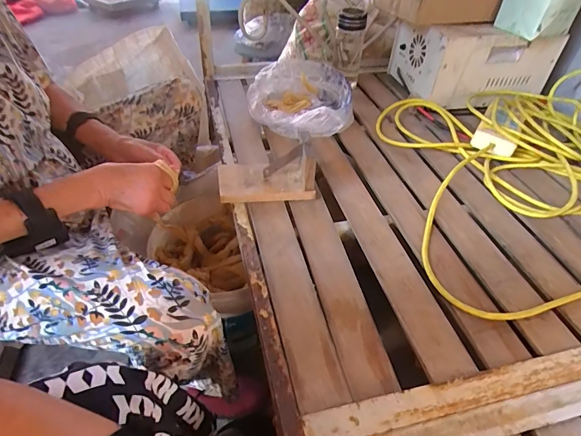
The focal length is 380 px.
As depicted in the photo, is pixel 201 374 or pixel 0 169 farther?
pixel 201 374

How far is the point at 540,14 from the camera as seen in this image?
0.756 metres

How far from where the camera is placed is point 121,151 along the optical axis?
2.027 feet

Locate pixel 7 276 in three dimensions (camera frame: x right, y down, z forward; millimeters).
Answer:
(-339, 70, 455)

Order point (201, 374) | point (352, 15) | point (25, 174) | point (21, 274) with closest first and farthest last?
point (21, 274), point (25, 174), point (201, 374), point (352, 15)

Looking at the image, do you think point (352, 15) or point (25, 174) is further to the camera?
point (352, 15)

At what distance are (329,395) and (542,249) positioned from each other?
41.9 cm

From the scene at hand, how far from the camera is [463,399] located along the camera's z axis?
0.413 m

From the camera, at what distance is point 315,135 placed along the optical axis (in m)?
0.764

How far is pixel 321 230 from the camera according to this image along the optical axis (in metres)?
0.587

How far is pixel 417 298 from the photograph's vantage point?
1.676 ft

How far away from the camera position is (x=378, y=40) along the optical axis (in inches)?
41.79

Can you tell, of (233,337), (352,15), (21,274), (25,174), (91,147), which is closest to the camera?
(21,274)

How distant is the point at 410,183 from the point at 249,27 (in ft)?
4.269

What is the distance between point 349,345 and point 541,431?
210mm

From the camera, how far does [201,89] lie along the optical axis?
996 mm

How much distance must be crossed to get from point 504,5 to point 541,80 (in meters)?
0.198

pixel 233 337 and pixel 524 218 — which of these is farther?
pixel 233 337

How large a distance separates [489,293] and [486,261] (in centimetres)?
6.6

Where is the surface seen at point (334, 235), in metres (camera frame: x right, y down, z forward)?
(0.068, 0.027, 0.586)

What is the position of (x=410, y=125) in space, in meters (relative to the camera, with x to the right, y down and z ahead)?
(0.283, -0.217, 0.892)

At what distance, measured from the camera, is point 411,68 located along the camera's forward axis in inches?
36.56

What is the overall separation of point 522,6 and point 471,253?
570 mm
